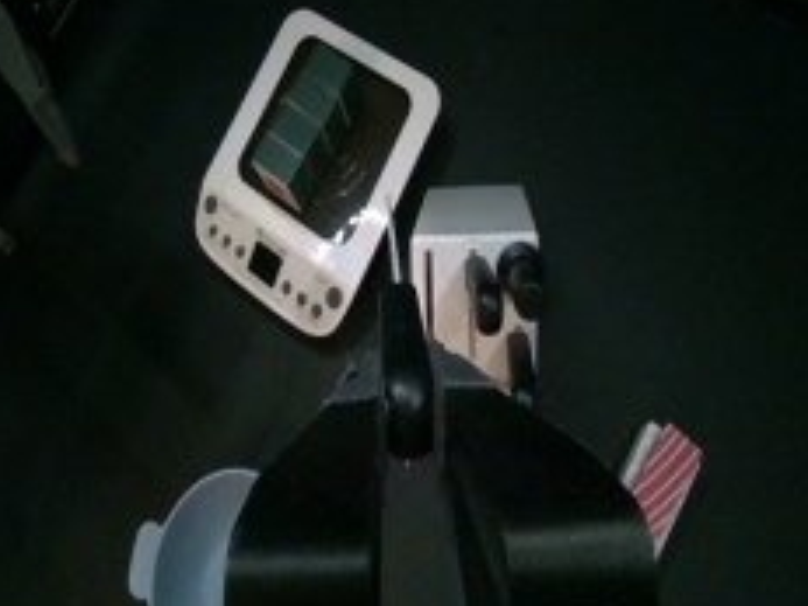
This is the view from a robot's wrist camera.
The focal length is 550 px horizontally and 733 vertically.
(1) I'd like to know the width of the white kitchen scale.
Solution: Probably around 126mm.
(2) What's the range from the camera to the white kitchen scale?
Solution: The depth is 361mm.
